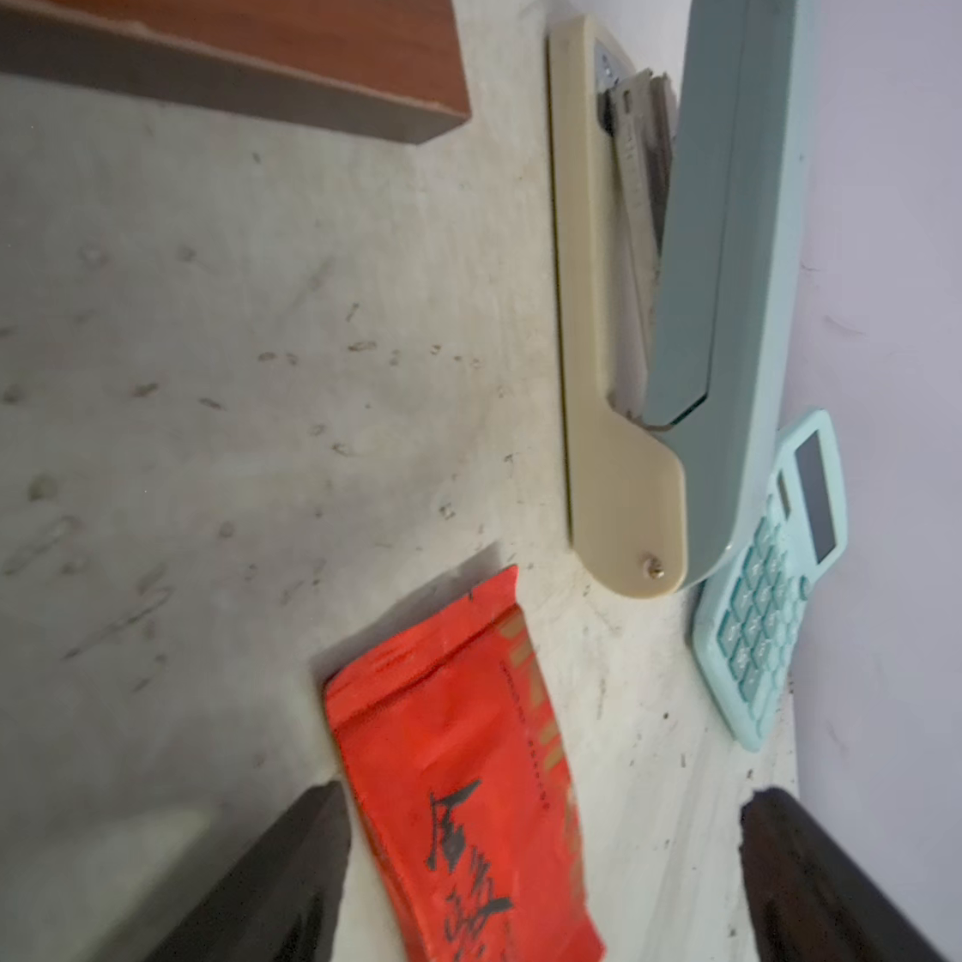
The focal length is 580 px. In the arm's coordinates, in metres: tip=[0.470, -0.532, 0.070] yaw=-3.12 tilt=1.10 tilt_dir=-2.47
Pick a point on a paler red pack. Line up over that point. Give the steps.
Paler red pack: at (438, 709)
Spot straight below the gripper: (430, 785)
Gap right in the picture ≈ 0.002 m
Gap up in the picture ≈ 0.013 m
Picture right, in the arm's axes = (cos(yaw), sin(yaw)) = (cos(-3.12), sin(-3.12)) = (-1.000, -0.022)
Picture up, in the arm's axes = (-sin(yaw), cos(yaw)) = (0.022, -1.000)
Move = gap right × picture right + gap up × picture up = 0.002 × (-1.000, -0.022) + 0.013 × (0.022, -1.000) = (-0.002, -0.013) m
Goal = tip + move = (0.470, -0.532) + (-0.002, -0.013) = (0.468, -0.545) m
Length of the move = √((-0.002)² + (-0.013)²) = 0.013 m
Lined up before moving (within 0.02 m)? 0.013 < 0.02, so yes
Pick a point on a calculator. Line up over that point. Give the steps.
Calculator: at (747, 620)
Spot straight below the gripper: (430, 785)
Gap right in the picture ≈ 0.202 m
Gap up in the picture ≈ 0.013 m
Picture right, in the arm's axes = (cos(yaw), sin(yaw)) = (cos(-3.12), sin(-3.12)) = (-1.000, -0.022)
Picture up, in the arm's axes = (-sin(yaw), cos(yaw)) = (0.022, -1.000)
Move = gap right × picture right + gap up × picture up = 0.202 × (-1.000, -0.022) + 0.013 × (0.022, -1.000) = (-0.202, -0.017) m
Goal = tip + move = (0.470, -0.532) + (-0.202, -0.017) = (0.268, -0.549) m
Length of the move = √((-0.202)² + (-0.017)²) = 0.203 m
Lined up before moving (within 0.02 m)? 0.203 ≥ 0.02, so no
